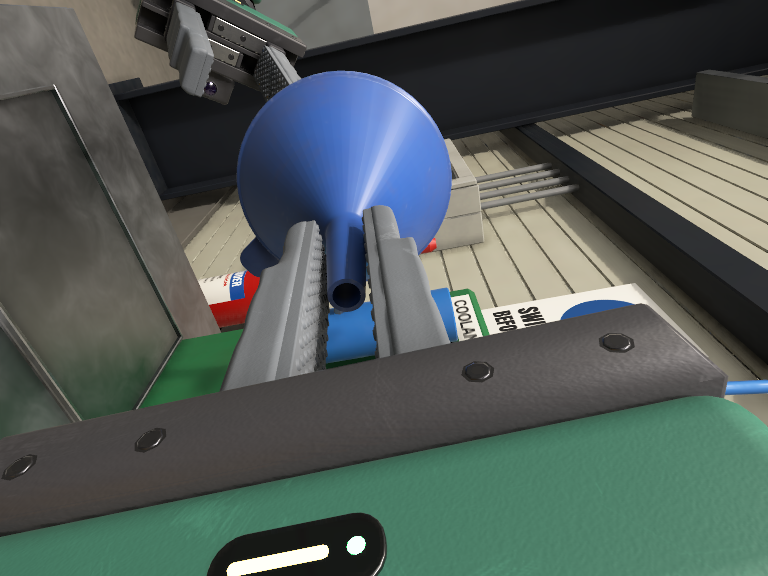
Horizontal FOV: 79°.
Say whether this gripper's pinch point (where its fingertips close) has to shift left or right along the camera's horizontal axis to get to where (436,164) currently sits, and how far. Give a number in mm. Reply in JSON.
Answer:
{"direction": "right", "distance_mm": 42}

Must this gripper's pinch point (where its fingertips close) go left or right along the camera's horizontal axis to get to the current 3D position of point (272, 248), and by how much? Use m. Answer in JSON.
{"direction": "left", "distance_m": 0.047}

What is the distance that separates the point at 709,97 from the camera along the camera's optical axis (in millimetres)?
2122

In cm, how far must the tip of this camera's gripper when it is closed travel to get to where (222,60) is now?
24.3

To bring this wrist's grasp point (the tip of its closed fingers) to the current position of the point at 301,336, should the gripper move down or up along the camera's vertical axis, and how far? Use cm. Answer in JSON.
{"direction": "down", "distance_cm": 3.0}

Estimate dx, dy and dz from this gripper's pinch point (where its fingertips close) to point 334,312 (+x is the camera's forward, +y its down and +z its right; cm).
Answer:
(49.0, 5.3, -5.6)

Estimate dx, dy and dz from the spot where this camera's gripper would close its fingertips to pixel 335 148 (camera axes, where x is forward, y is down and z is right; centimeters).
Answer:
(2.1, -4.3, -0.6)

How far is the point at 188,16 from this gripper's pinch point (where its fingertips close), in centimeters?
20.7

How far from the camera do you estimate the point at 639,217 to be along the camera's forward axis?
1275 mm

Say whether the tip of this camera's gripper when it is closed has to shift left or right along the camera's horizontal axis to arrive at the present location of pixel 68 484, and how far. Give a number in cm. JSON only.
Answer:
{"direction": "left", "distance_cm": 3.0}

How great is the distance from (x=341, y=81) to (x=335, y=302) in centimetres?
12.7

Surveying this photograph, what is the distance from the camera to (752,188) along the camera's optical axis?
1.506 m

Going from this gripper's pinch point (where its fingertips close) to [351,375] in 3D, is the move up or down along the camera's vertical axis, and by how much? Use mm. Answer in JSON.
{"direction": "down", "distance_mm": 32}

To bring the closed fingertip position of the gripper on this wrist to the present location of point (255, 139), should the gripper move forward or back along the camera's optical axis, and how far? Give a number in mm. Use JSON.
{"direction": "forward", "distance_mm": 46}

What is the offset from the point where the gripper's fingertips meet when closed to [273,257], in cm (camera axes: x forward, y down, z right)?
(8.8, 0.0, -4.9)

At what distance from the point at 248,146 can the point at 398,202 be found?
0.275 feet

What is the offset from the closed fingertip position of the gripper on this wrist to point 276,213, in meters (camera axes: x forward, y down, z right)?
(0.038, -0.017, -0.036)

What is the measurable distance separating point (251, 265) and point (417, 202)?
108 millimetres

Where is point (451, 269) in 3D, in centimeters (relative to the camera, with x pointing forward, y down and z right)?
(144.3, -5.7, 20.8)

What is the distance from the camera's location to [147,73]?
2659 mm
